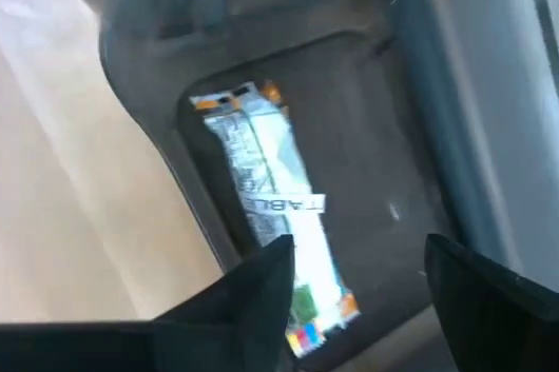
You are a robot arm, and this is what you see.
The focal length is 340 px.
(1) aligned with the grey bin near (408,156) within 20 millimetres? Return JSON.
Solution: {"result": false}
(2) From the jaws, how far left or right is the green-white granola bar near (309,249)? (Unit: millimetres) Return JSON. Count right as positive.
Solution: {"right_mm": -19}
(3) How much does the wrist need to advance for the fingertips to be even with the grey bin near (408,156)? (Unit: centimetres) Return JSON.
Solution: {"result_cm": 10.8}
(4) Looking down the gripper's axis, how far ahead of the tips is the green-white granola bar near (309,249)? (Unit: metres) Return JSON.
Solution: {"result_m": 0.042}
